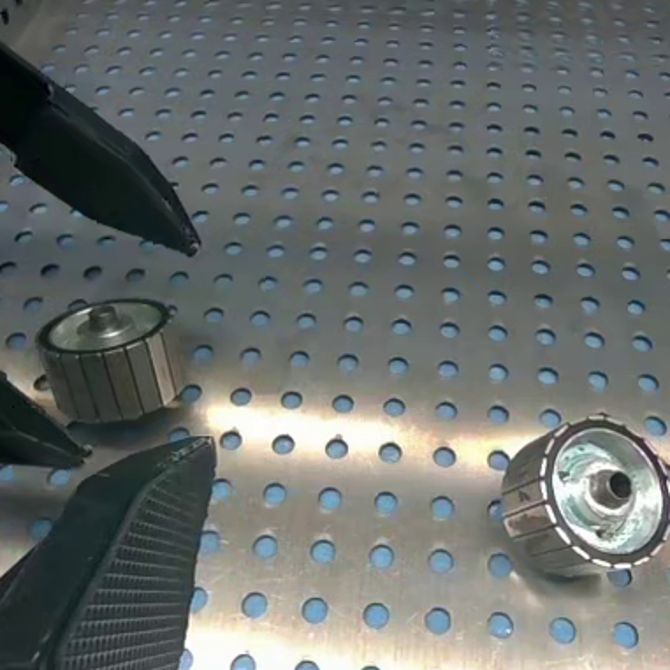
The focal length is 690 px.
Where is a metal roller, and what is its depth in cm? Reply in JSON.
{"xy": [109, 354], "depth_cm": 18.9}
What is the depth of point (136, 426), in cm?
21.5
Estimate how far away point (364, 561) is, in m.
0.193
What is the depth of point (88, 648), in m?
0.063
